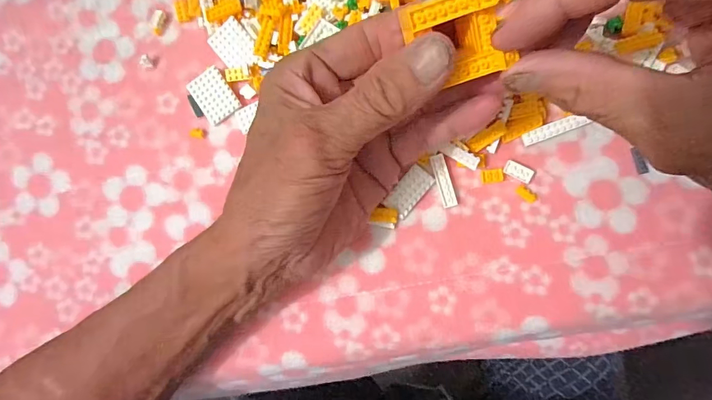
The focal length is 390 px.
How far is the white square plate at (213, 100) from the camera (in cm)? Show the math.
Opposite edges: (198, 75), (228, 117)
True size ≈ 3.4 cm
Size in pixels = √((228 − 198)² + (117 − 75)²) = 52 px
Distance from the camera = focal length × true size / size in pixels = 390 × 3.4 / 52 = 25.5 cm
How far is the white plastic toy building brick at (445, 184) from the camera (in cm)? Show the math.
Opposite edges: (435, 155), (452, 207)
True size ≈ 3.3 cm
Size in pixels = √((452 − 435)² + (207 − 155)²) = 55 px
Distance from the camera = focal length × true size / size in pixels = 390 × 3.3 / 55 = 23.4 cm
